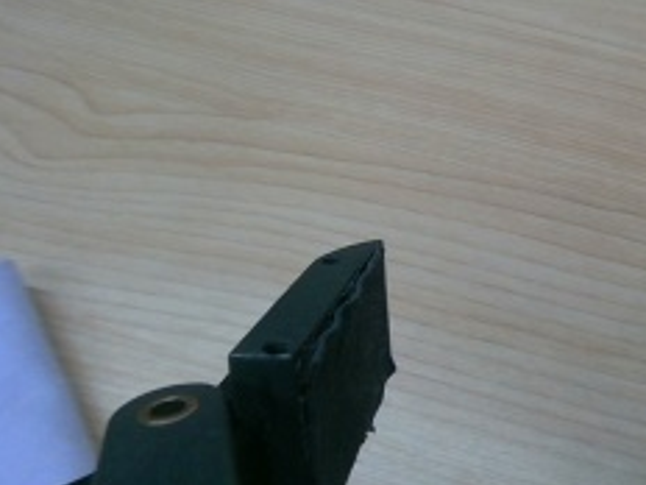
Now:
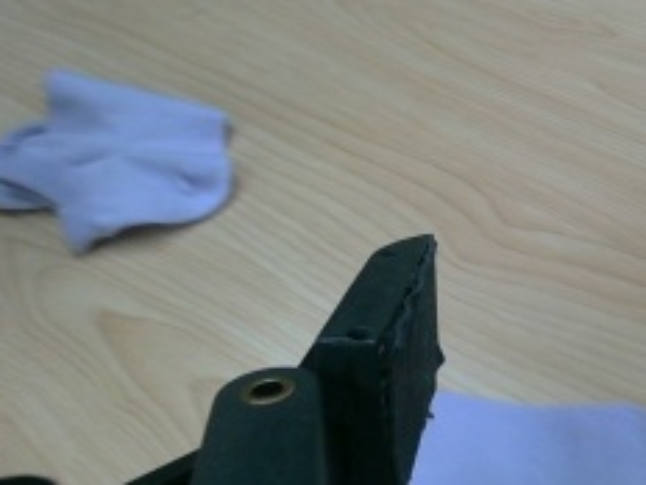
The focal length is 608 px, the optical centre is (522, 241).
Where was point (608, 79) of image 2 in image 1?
out of view
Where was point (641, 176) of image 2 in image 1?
[260, 41]
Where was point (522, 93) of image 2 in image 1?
out of view
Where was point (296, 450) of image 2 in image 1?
on the gripper
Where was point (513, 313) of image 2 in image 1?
[91, 199]
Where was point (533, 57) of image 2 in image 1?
out of view
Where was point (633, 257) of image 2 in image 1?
[237, 120]
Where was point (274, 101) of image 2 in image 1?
out of view
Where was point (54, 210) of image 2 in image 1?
out of view
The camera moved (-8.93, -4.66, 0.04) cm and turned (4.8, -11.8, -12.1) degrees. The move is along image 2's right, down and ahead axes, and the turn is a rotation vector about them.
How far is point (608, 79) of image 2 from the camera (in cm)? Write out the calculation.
Match in image 1: out of view, so can't triangulate
Depth ~ 31.9 cm
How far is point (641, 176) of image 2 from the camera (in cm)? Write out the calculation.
Match in image 1: (260, 41)
Lens distortion: small
With the camera's turn undone = (260, 41) rotated by (-4.8, 11.8, 12.1) degrees = (440, 72)
Parallax in x = 440 - 641 = -201 px
Pixels from centre = 440 - 522 = -82 px
Depth = (focal length * move right - pixels from centre * move ahead) / parallax = (608 * (-8.93) - (-82) * 0.04) / (-201) = (-5429.44 - (-3.28)) / (-201) = -5426.16 / (-201) = 27.0 cm
